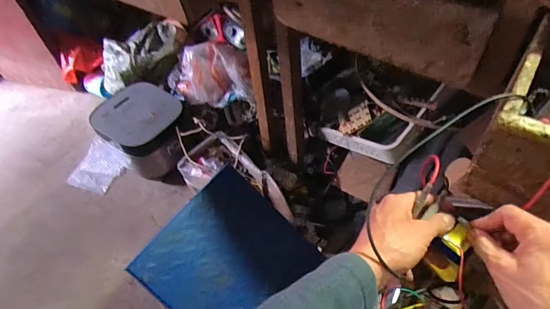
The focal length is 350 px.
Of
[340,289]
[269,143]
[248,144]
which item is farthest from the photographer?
[248,144]

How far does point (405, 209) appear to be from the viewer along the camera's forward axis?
1.224ft

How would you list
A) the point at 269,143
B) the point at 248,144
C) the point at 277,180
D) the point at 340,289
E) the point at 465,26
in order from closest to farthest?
1. the point at 340,289
2. the point at 465,26
3. the point at 277,180
4. the point at 269,143
5. the point at 248,144

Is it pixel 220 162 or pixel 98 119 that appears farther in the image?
pixel 98 119

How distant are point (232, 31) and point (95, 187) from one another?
2.673 ft

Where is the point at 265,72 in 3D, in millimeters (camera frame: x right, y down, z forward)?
(-26, -238, 999)

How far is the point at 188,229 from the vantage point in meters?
0.80

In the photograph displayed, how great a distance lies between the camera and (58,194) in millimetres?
1340

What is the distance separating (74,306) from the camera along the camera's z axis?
1.02m

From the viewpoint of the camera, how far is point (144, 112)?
4.042ft

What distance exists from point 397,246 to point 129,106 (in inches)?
46.40

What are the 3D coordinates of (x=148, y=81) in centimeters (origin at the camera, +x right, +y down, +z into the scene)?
(-49.2, -28.6, 135.0)

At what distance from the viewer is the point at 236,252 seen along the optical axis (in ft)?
2.81

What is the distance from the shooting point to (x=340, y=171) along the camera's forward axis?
1.01 m

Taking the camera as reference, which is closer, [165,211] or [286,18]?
[286,18]

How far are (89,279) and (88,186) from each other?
0.45 meters

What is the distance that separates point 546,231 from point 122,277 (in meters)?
1.09

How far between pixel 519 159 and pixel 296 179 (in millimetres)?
790

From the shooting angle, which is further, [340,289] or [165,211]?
[165,211]

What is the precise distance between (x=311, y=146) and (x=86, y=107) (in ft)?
3.79

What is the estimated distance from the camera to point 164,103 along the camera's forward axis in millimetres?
1243

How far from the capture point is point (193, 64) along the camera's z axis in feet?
4.24

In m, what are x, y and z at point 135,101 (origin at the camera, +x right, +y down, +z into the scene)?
(-0.518, -0.196, 1.288)
